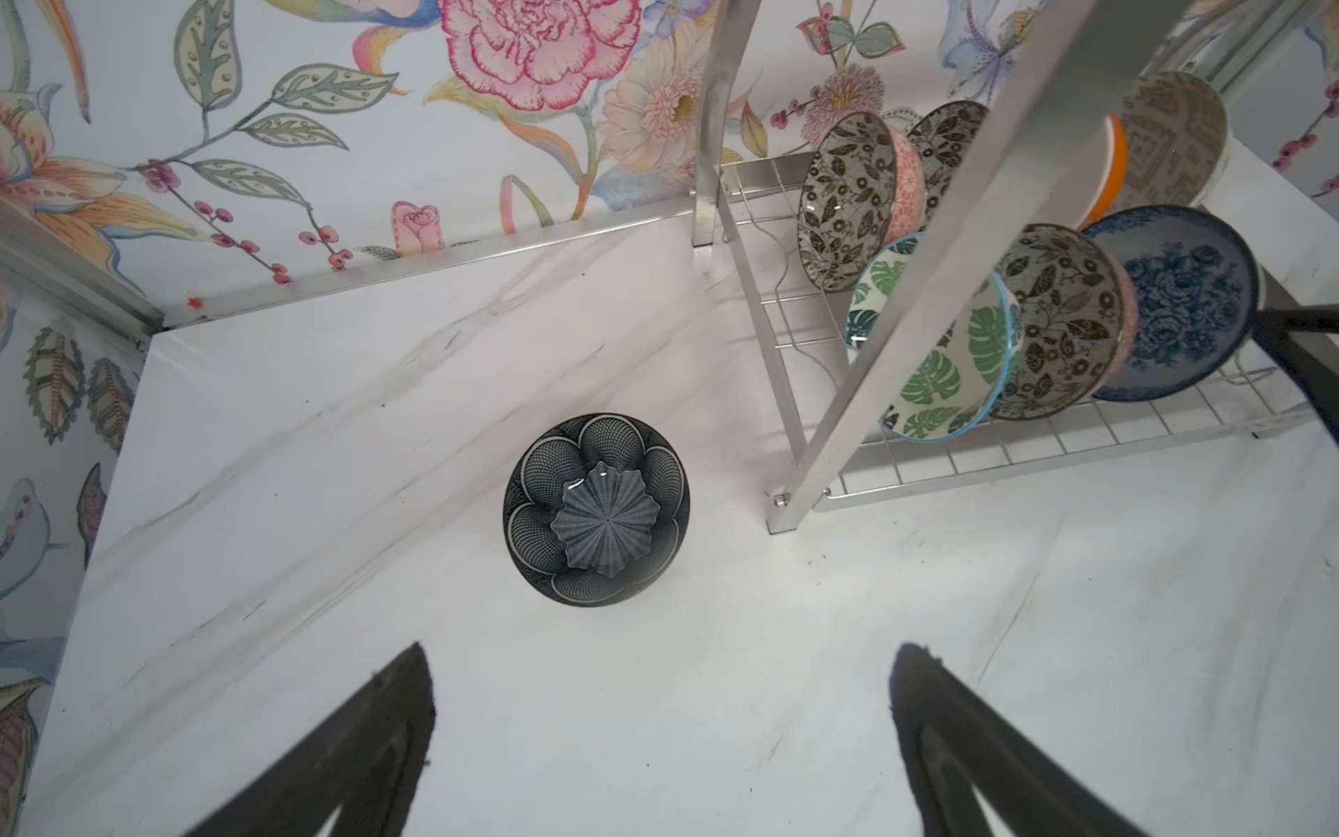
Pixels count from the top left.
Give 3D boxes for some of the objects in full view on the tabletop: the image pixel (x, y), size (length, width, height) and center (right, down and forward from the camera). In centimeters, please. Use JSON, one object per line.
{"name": "black patterned bowl", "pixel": [596, 508], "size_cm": [11.2, 10.9, 6.1], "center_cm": [-4.5, 5.7, 31.3]}

